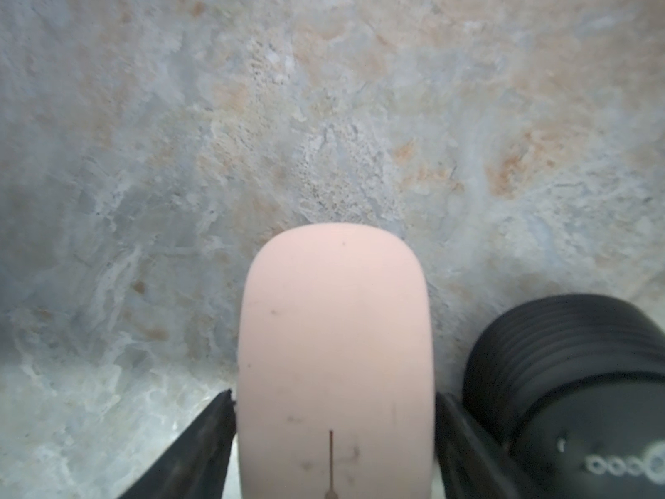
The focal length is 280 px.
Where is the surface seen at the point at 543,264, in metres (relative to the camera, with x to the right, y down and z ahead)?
(0.071, 0.005, 0.092)

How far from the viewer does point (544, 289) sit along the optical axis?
0.09m

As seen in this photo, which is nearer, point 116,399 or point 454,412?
point 454,412

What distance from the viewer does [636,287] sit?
9.0 centimetres

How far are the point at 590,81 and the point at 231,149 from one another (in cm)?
12.1

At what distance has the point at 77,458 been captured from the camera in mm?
110

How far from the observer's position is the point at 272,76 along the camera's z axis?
3.81 inches

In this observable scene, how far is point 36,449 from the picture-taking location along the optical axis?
0.366 ft

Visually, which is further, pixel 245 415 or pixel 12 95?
pixel 12 95

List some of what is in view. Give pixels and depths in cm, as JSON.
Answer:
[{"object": "tabletop", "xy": [347, 129], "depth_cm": 9.5}, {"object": "pink mouse", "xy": [334, 346], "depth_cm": 7.5}]

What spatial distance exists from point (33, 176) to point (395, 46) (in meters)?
0.14

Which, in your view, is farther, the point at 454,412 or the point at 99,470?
the point at 99,470

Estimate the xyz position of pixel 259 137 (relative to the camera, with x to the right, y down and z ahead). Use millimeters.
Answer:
(-25, -36, 98)

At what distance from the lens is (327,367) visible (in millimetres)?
75

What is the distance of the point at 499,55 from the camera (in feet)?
0.30

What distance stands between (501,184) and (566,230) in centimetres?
2.6

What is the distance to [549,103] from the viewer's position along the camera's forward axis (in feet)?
0.29

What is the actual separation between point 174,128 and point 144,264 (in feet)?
0.15
